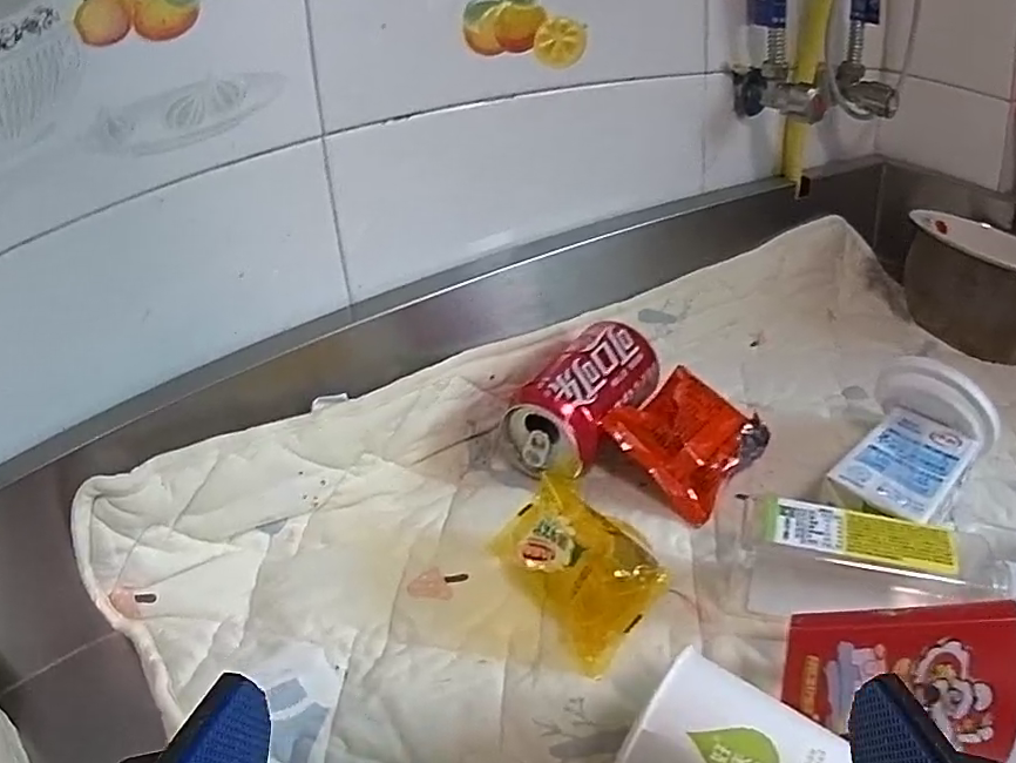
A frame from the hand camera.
(1) If the photo were a map with north at the top, would the red snack wrapper near 685,436 be south of the white paper cup?
[A] yes
[B] no
Solution: B
(2) In the OpenGL convention, where the camera looks down the negative z axis, which object has the more negative z value, the red snack wrapper near 685,436 or the white paper cup?
[A] the white paper cup
[B] the red snack wrapper
Solution: B
